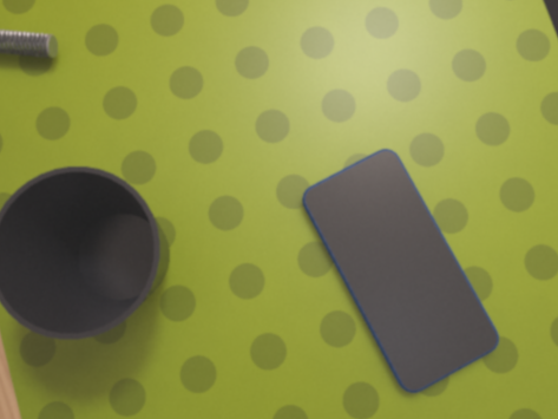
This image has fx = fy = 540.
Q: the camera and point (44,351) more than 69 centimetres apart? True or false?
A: False.
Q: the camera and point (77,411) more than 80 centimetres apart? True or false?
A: False.
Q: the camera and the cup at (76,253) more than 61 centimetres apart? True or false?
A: False.
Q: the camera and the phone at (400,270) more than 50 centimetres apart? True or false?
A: False.
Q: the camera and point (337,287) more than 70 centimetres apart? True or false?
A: False.
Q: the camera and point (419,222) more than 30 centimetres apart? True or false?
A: True.
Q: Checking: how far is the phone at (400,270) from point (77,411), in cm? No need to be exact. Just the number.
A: 23
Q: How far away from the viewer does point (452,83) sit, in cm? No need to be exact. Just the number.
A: 37
